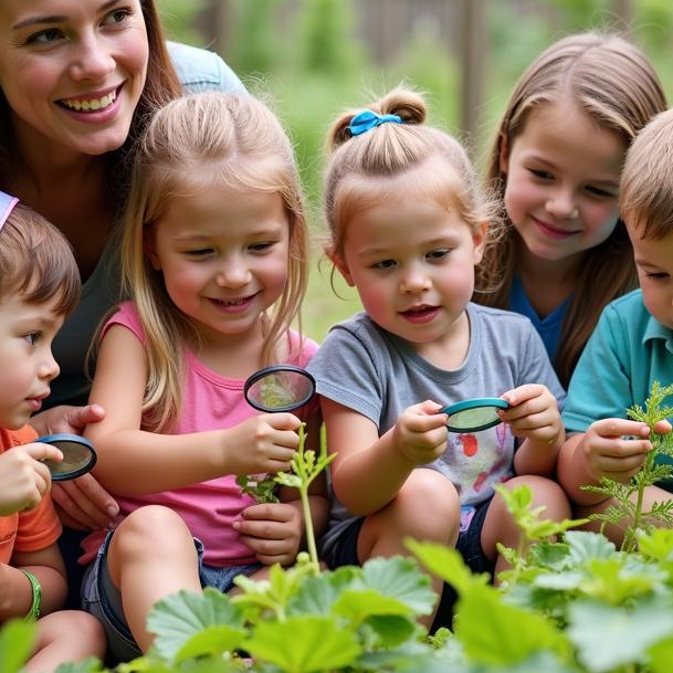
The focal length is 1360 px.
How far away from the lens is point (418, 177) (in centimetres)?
248

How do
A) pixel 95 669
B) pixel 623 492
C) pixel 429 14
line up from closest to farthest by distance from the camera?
pixel 95 669, pixel 623 492, pixel 429 14

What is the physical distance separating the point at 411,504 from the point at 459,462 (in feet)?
0.86

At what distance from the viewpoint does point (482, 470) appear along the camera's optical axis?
2.63 m

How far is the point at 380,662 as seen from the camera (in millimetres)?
1385

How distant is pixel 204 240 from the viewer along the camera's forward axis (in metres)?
2.48

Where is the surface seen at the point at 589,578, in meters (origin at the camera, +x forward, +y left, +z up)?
(1.36, -0.25, -0.24)

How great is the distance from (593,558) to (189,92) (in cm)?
178

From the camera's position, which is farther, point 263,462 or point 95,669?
point 263,462

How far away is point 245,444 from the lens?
2247 mm

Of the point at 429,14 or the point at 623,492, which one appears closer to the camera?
the point at 623,492

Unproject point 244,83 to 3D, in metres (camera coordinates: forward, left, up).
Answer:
(3.31, 0.22, 0.62)

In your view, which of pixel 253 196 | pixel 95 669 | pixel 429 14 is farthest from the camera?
pixel 429 14

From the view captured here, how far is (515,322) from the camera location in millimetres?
2734

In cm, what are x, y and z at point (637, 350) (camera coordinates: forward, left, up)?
(262, -58, -3)

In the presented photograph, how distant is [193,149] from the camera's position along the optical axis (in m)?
2.51

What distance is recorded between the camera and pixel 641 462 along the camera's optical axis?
90.5 inches

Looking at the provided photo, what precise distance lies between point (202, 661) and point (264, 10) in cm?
1424

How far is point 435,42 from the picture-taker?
18147mm

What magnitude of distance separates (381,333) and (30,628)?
1.56 meters

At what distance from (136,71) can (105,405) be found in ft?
2.13

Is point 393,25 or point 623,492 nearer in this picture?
point 623,492

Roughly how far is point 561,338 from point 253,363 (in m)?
0.75
